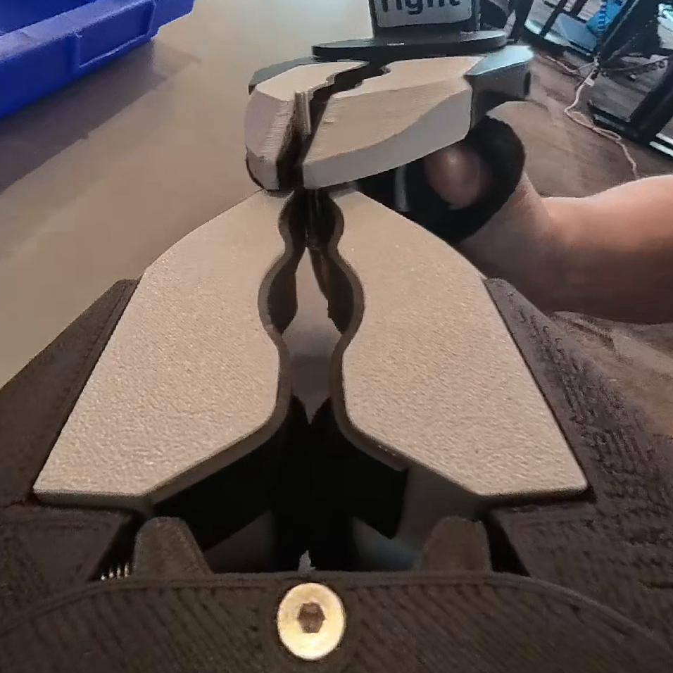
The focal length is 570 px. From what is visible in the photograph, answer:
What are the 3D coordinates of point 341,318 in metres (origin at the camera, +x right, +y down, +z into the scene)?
(0.001, -0.004, 0.105)

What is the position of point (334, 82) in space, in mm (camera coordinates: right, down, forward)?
(0, -70, 145)

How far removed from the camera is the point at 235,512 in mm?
76

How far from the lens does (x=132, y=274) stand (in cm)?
24.6

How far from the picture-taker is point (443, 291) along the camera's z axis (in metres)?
0.094

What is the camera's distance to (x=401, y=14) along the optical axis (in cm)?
21.6

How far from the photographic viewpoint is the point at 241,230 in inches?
4.12

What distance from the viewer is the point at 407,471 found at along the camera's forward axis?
7.1 cm

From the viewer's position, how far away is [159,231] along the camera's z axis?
26.8cm

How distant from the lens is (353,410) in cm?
7.6

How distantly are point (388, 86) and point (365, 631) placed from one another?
111mm

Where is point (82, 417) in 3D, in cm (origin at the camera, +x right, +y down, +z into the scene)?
(-3.2, 0.9, 7.4)

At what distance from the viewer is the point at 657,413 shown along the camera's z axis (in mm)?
1549
